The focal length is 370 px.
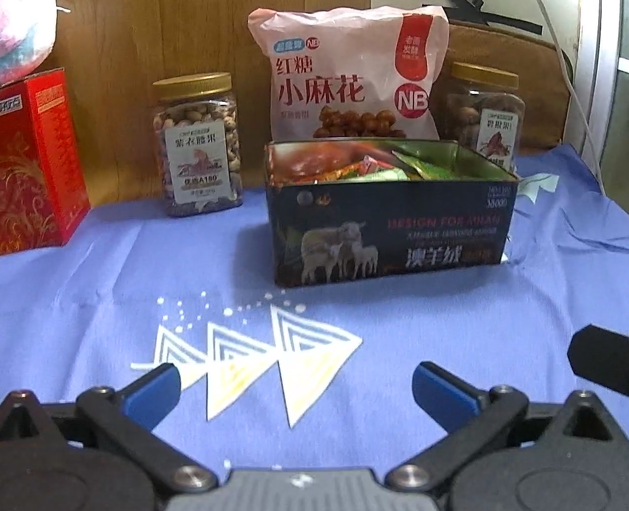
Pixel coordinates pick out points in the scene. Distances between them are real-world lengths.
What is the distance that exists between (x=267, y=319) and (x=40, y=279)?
0.226m

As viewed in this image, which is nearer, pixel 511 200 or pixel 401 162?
pixel 511 200

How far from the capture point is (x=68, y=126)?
1.134 feet

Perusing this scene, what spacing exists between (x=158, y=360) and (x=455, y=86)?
0.434 m

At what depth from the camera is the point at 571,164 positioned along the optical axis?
1.608ft

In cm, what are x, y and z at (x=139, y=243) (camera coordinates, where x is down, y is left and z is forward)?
(-1.4, 17.0, 33.4)

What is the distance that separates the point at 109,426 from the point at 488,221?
0.938 feet

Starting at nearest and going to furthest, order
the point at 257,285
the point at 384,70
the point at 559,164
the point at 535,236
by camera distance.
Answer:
the point at 257,285 → the point at 535,236 → the point at 384,70 → the point at 559,164

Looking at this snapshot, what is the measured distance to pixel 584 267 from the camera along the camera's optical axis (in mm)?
292

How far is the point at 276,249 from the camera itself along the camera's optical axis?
265 mm

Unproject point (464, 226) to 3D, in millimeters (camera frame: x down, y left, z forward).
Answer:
(-24, -117, 273)

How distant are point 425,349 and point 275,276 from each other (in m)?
0.123

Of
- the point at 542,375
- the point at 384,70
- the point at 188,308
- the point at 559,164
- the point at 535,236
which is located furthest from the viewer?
the point at 559,164

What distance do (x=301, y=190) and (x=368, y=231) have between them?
0.188ft

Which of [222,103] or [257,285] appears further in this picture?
[222,103]

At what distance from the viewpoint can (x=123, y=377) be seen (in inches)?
7.69

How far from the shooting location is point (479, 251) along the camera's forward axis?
288 mm

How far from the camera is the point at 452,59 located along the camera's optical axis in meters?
0.426

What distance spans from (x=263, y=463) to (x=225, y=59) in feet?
1.381

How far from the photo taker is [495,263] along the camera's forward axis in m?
0.299

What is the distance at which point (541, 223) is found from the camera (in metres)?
0.338

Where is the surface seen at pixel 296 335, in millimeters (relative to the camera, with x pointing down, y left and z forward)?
(51, 11, 234)

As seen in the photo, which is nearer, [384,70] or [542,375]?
[542,375]
